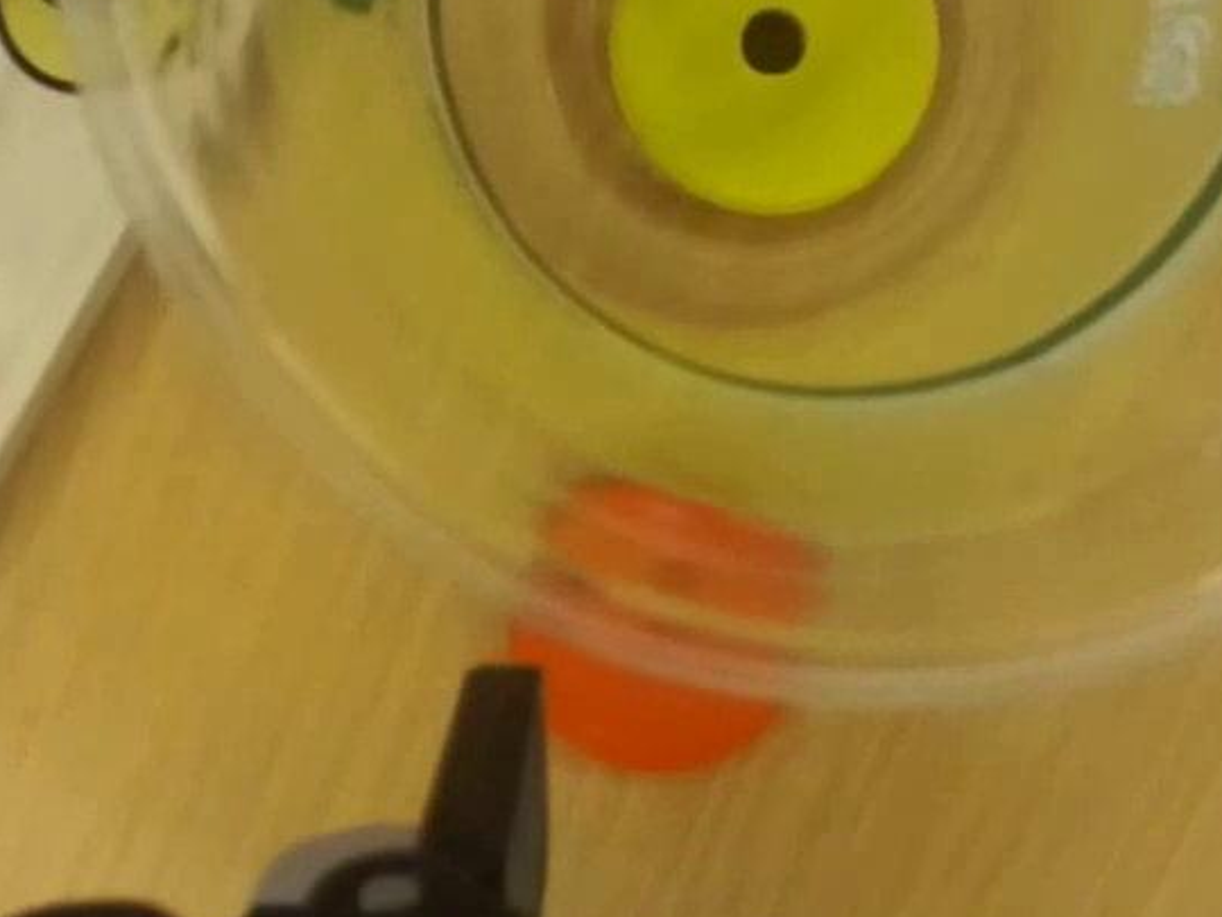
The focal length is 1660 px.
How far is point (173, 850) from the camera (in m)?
0.21
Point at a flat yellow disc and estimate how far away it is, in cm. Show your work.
Position in the image: (775, 127)
Opposite edges: (607, 44), (937, 44)
Size in the image = 937 − 607 = 330 px
Real size ≈ 3.7 cm
Distance = focal length × real size ÷ size in the image = 1660 × 3.7 ÷ 330 = 18.6 cm
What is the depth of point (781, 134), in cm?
18.8
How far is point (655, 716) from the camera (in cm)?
20.4
